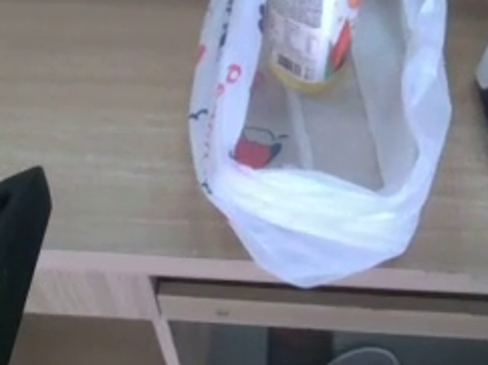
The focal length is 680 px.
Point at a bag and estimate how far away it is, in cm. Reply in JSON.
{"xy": [293, 212], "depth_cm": 39.7}
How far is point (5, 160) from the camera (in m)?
0.506
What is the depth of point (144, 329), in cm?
105.2
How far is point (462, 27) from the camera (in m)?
0.586
